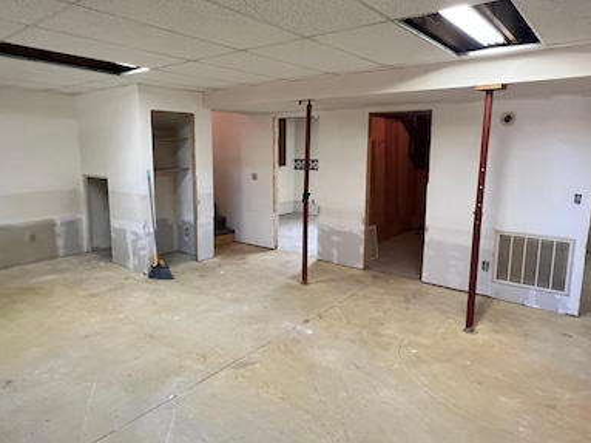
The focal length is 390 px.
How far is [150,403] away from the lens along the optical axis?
2514 millimetres

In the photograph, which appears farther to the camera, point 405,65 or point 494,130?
point 494,130

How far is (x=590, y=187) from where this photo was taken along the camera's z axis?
374cm

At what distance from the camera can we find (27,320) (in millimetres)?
3642

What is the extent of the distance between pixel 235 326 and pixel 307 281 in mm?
1406

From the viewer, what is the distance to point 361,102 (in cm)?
457

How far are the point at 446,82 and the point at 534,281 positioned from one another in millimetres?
2315

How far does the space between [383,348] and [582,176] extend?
255 centimetres

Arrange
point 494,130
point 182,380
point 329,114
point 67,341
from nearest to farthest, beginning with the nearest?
point 182,380 → point 67,341 → point 494,130 → point 329,114

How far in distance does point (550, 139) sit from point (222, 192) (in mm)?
4922

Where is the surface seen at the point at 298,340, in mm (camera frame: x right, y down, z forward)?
(24, 990, 3338)

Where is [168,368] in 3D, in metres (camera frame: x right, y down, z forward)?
(-0.93, 1.06, 2.91)

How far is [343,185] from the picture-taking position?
5.31m

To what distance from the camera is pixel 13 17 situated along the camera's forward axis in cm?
223

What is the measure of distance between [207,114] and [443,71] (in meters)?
3.26

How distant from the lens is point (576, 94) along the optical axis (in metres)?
3.69

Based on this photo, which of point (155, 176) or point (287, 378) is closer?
point (287, 378)

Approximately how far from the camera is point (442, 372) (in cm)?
290

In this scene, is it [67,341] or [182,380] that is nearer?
[182,380]

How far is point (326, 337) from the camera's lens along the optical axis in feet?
11.2

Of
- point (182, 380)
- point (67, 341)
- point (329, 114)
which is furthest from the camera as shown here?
point (329, 114)

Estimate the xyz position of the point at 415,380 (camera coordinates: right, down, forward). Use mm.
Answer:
(845, 1110, 2803)

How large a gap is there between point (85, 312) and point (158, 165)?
2.63 metres
